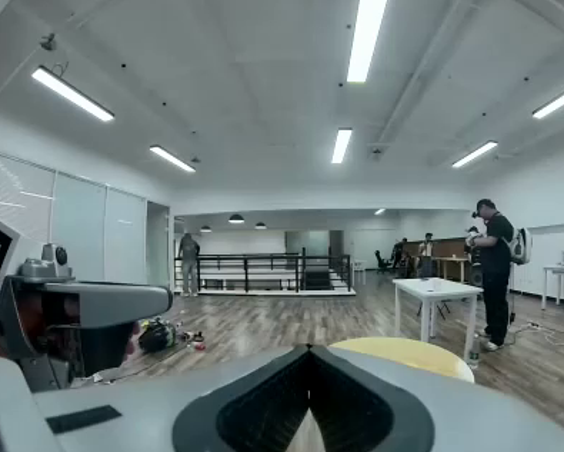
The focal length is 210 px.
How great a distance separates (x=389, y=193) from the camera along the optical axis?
498.4 cm

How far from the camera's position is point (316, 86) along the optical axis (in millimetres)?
3056

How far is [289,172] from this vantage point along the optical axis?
534.5 centimetres

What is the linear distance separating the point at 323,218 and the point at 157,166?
4735mm

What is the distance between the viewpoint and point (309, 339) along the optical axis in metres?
2.52

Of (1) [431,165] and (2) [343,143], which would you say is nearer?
(2) [343,143]

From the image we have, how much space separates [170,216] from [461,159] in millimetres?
6914

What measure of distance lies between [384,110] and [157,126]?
14.260 feet

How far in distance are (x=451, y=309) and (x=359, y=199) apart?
317.7 cm

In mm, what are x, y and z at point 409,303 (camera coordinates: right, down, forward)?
(2477, 1516, 3645)

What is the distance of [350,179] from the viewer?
514.5 cm

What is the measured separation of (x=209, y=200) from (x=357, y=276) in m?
4.80

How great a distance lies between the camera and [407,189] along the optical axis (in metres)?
4.93

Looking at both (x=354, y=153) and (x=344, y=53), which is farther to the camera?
(x=354, y=153)

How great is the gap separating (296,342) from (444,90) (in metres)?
4.17

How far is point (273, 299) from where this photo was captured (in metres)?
4.80

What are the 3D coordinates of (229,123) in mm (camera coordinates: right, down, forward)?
(-1063, -2014, 4115)

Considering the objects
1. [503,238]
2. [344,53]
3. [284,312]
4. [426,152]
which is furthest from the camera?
[426,152]

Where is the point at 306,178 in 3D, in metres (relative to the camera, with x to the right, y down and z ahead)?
(0.586, -1.184, 5.280)

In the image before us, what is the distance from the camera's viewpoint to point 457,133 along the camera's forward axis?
336.9 cm

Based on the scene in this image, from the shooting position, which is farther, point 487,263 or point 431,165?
point 431,165

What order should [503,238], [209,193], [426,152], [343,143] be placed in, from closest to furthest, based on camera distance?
[503,238]
[343,143]
[426,152]
[209,193]

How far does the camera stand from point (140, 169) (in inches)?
185.73
